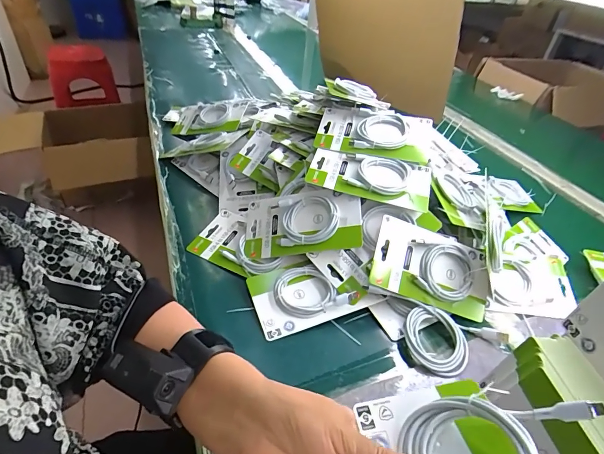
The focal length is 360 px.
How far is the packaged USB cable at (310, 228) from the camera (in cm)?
52.5
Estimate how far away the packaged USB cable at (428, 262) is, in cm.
49.3
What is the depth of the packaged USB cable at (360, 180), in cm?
53.3
